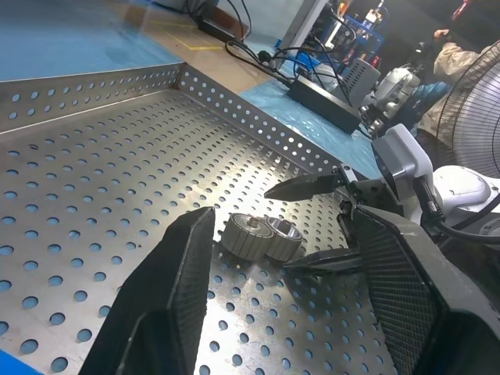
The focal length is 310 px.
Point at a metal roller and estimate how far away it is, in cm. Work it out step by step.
Pixel: (247, 236)
Edges: (226, 227), (269, 247)
Size in the image = sqrt((269 - 226)**2 + (247 - 227)**2) = 47 px
True size ~ 3.6 cm
Distance = focal length * true size / size in the image = 310 * 3.6 / 47 = 23.7 cm
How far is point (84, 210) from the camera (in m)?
0.195
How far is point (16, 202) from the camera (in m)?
0.175
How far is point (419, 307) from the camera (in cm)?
6.5
